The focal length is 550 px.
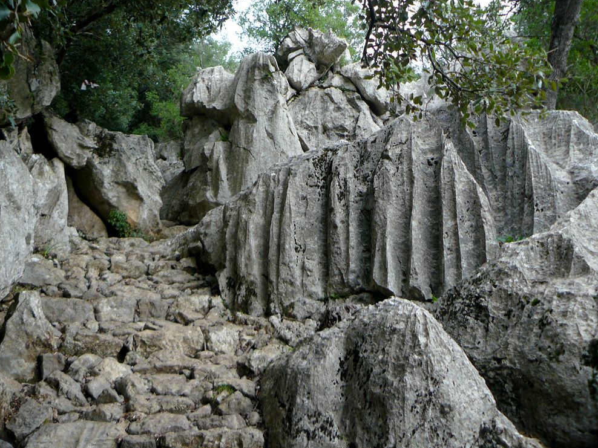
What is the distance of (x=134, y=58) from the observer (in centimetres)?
1340

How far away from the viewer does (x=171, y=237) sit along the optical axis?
13.3 metres

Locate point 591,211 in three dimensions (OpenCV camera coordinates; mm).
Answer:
(2920, -127, 5541)

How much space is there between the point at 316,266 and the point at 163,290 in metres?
2.48

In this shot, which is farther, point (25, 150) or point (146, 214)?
point (146, 214)

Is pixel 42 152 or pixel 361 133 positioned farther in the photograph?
pixel 361 133

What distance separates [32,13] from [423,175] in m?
5.49

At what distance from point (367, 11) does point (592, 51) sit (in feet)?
37.2

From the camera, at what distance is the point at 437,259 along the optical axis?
23.2 feet

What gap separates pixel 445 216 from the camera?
7113mm

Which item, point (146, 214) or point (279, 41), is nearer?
point (146, 214)

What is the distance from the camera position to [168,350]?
22.3 ft

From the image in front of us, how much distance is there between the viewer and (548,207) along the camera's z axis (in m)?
6.82

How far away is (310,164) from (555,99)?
6797 millimetres

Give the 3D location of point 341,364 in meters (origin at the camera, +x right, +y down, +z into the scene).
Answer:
(0.35, 1.16, 4.59)

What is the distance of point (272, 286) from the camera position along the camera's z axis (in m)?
8.00

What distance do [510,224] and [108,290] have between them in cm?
584

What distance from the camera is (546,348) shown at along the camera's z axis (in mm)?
4227

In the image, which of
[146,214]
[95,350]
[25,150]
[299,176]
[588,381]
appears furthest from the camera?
[146,214]

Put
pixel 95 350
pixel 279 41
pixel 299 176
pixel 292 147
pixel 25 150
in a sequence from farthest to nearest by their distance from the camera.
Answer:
1. pixel 279 41
2. pixel 292 147
3. pixel 25 150
4. pixel 299 176
5. pixel 95 350

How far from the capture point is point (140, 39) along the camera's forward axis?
11.4 m

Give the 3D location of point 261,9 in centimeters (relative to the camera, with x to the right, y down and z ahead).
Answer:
(-191, -1102, 2846)

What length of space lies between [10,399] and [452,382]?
4135 millimetres
